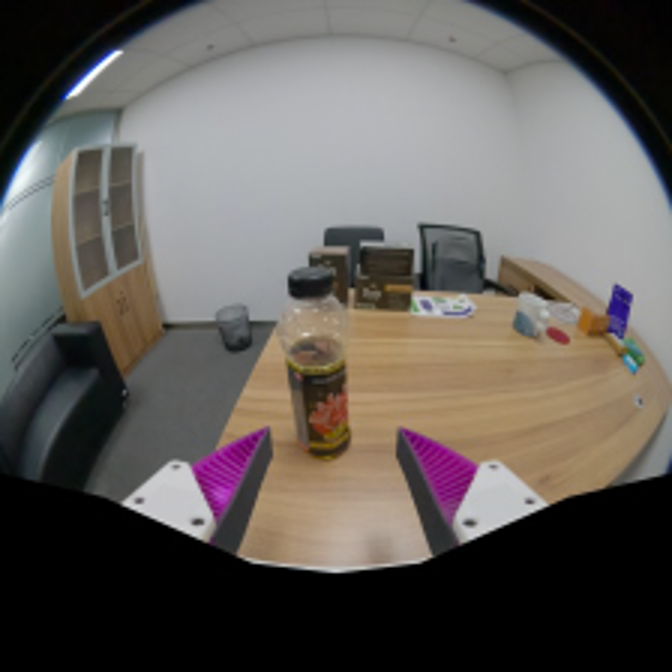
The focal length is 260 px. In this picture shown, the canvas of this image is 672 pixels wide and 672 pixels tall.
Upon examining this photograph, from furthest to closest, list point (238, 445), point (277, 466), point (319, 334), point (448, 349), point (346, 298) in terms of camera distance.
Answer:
point (346, 298) > point (448, 349) > point (277, 466) > point (319, 334) > point (238, 445)

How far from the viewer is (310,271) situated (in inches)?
8.99

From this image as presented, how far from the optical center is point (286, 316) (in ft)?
0.761

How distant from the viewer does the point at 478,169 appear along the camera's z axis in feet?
4.702

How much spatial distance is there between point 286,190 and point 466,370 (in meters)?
1.688

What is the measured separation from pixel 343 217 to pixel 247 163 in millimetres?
824

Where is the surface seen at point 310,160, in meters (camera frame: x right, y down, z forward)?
(-0.186, -1.191, 1.499)

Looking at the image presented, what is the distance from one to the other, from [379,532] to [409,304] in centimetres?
55.6

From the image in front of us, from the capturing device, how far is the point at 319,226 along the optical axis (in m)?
1.739

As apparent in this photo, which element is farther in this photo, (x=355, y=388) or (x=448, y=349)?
(x=448, y=349)

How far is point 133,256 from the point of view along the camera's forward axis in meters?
1.586

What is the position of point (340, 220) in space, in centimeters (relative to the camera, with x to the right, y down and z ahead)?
(2.0, -79.6, 171.2)

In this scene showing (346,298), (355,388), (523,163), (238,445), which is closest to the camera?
(238,445)

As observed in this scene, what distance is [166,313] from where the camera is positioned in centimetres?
209.3

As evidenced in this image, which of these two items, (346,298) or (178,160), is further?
(178,160)

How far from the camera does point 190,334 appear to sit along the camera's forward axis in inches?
81.41

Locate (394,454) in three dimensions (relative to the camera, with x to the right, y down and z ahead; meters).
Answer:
(0.074, 0.156, 0.311)

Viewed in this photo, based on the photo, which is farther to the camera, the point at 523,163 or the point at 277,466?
the point at 523,163

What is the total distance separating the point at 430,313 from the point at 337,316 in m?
0.502

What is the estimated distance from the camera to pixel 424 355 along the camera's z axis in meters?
0.504

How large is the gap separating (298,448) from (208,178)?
202.1cm

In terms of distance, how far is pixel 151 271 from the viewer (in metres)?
1.826

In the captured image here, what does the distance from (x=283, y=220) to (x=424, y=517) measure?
190.6cm
